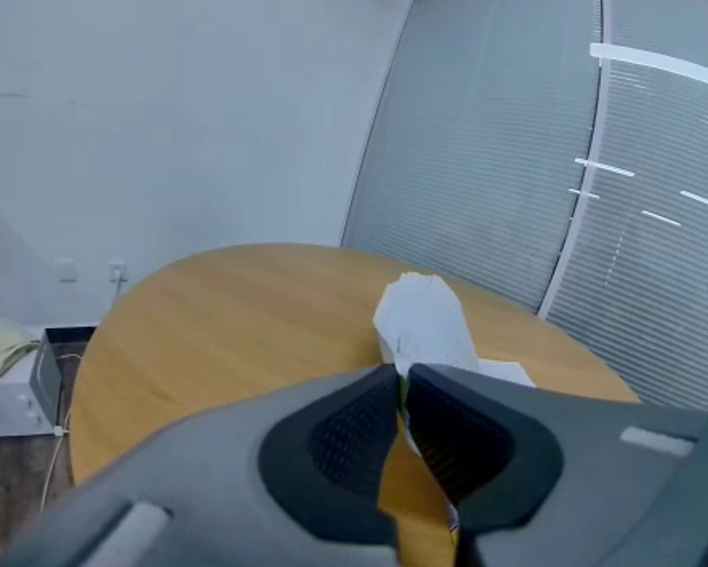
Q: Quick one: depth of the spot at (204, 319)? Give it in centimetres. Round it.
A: 32 cm
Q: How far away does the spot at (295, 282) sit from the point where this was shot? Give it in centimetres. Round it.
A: 51 cm
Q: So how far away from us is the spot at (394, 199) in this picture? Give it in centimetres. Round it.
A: 113 cm
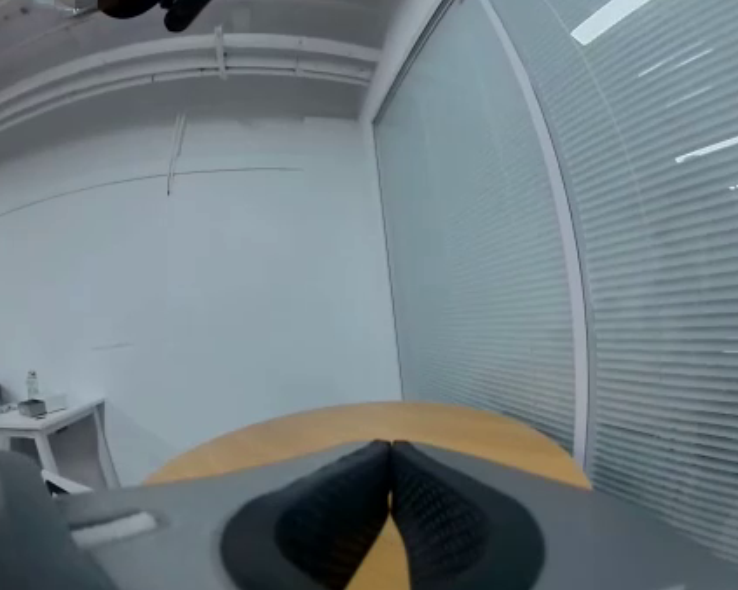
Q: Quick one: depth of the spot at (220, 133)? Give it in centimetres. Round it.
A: 164 cm
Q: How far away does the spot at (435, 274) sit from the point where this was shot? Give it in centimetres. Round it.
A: 111 cm
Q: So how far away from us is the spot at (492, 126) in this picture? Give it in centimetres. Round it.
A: 72 cm
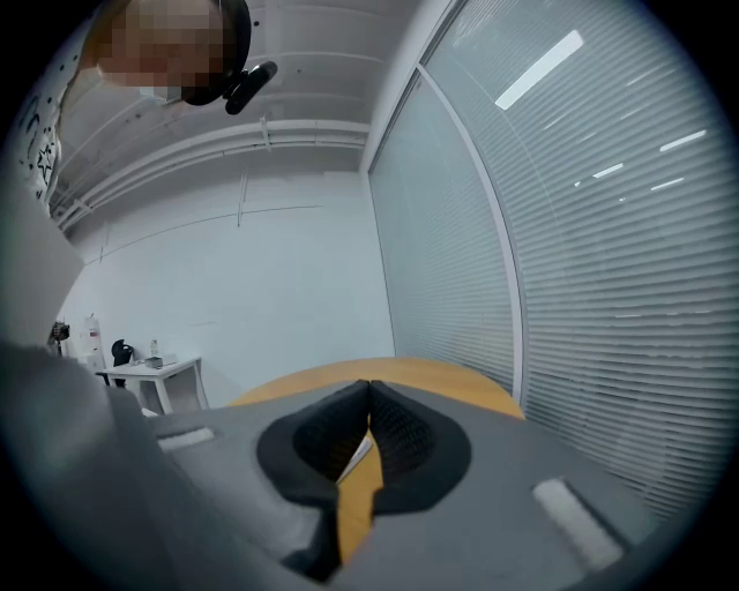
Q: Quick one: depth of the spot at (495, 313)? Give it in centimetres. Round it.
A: 56 cm
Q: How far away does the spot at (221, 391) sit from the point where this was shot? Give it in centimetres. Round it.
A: 121 cm
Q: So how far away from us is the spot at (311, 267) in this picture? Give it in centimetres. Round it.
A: 157 cm
